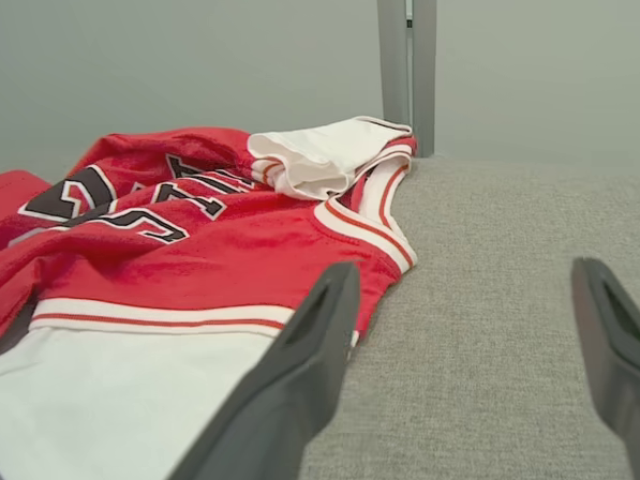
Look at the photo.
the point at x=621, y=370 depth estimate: 7 cm.
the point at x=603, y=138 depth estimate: 69 cm.
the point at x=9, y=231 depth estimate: 33 cm.
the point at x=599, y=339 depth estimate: 8 cm.
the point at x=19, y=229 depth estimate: 34 cm.
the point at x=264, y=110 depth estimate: 80 cm.
